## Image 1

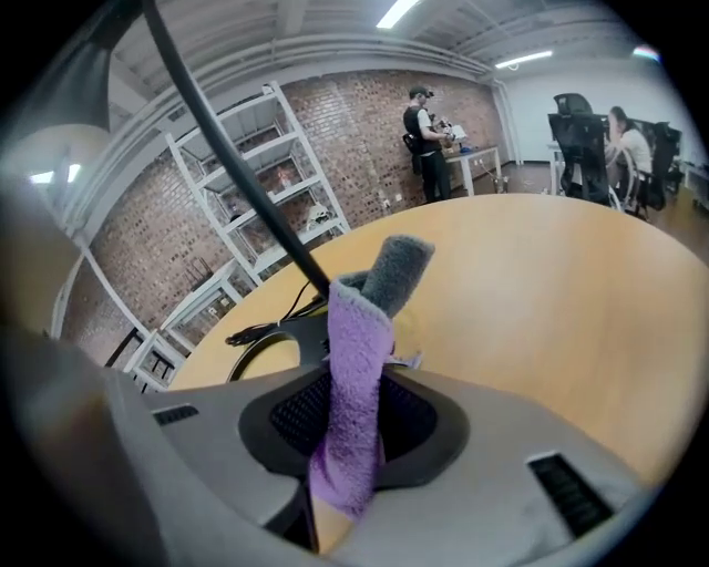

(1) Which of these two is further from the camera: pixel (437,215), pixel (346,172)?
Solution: Pixel (346,172).
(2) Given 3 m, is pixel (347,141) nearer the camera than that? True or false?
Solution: True.
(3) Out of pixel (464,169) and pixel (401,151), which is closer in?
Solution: Pixel (464,169).
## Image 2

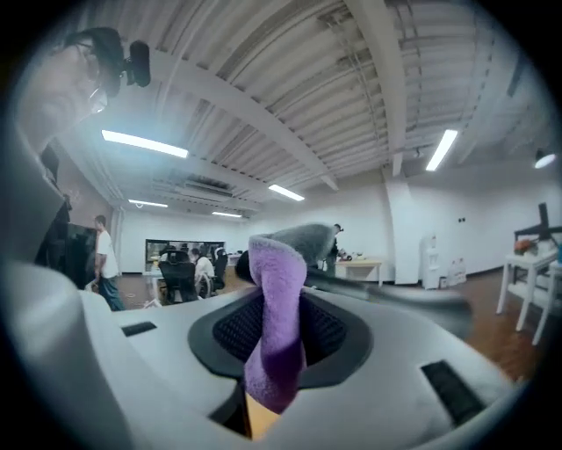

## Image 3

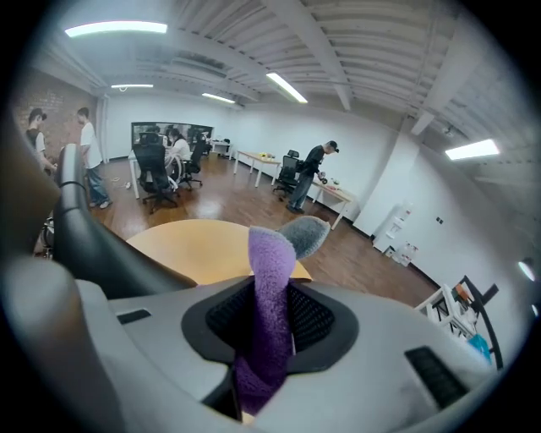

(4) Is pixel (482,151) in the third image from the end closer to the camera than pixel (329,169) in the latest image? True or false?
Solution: True.
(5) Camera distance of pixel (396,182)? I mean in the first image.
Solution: 2.18 m.
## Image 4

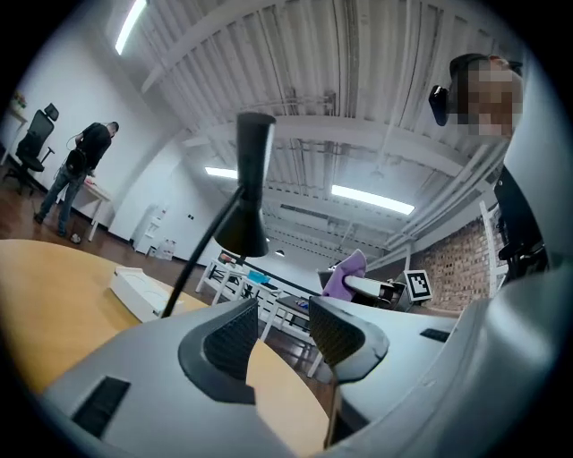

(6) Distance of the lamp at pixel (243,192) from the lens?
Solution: 0.19 m.
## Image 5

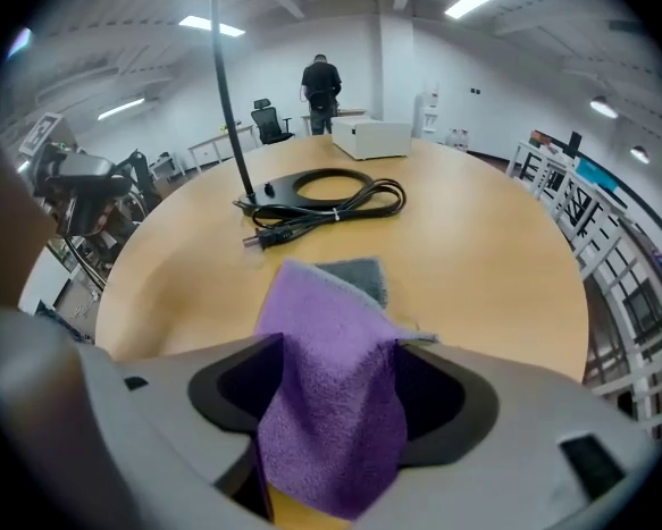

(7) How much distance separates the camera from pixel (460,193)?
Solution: 0.23 m.
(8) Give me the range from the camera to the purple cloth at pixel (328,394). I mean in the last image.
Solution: 0.08 m.
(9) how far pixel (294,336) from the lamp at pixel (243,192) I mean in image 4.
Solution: 2.77 m.
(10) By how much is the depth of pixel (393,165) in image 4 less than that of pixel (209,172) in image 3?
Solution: 1.86 m.
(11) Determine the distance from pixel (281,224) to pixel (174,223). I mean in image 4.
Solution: 3.28 m.
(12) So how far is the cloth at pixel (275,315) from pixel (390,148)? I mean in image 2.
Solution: 3.21 m.
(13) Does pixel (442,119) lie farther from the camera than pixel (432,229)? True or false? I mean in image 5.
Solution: True.
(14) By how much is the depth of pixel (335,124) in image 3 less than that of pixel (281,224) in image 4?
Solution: 2.05 m.
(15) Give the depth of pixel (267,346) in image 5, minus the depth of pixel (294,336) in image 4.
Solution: -1.96 m.
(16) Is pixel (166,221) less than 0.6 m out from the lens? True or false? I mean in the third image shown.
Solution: False.
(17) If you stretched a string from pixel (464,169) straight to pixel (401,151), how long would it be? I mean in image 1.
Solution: 0.98 m.
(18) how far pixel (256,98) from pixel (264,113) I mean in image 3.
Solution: 0.74 m.
